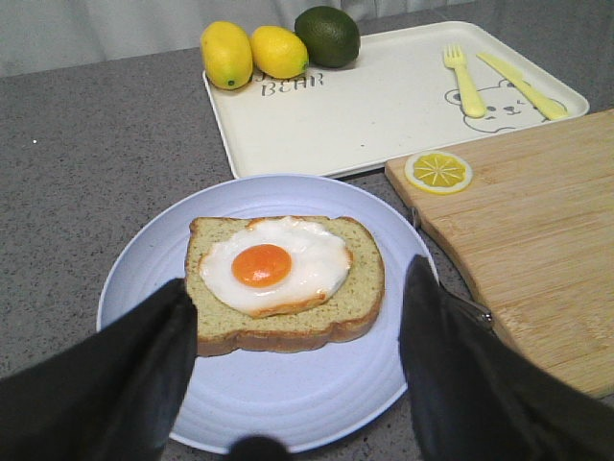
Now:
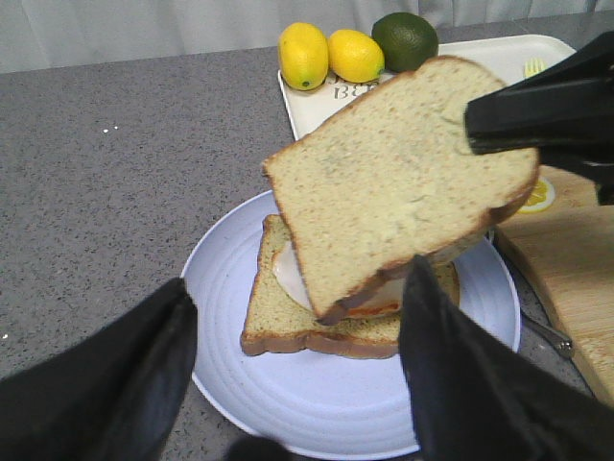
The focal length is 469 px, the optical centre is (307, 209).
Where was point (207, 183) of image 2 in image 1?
[133, 191]
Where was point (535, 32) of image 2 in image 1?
[454, 18]
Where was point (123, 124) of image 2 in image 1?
[42, 137]
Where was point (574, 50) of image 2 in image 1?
[489, 34]
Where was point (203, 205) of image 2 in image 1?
[130, 214]
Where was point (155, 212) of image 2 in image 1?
[79, 226]
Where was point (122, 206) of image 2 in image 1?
[43, 222]
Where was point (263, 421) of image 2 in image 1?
[195, 426]
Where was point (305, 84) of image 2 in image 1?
[231, 83]
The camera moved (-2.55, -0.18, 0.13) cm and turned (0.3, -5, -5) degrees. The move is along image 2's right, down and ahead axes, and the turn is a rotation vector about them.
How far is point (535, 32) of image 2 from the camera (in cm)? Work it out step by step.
Match in image 1: (454, 18)
Lens distortion: small
Corrected for the turn = (454, 18) rotated by (-0.3, 5, 5) degrees = (517, 30)
Disparity in x = 517 - 535 = -18 px
Pixels from centre = 517 - 307 = 210 px
Depth = (focal length * move right - pixels from centre * move ahead) / disparity = (469 * (-2.55) - 210 * 0.13) / (-18) = (-1195.95 - 27.3) / (-18) = -1223.25 / (-18) = 68.0 cm
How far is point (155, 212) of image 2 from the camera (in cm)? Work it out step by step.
Match in image 1: (79, 226)
Lens distortion: small
Corrected for the turn = (79, 226) rotated by (-0.3, 5, 5) degrees = (127, 210)
Disparity in x = 127 - 155 = -28 px
Pixels from centre = 127 - 307 = -180 px
Depth = (focal length * move right - pixels from centre * move ahead) / disparity = (469 * (-2.55) - (-180) * 0.13) / (-28) = (-1195.95 - (-23.4)) / (-28) = -1172.55 / (-28) = 41.9 cm
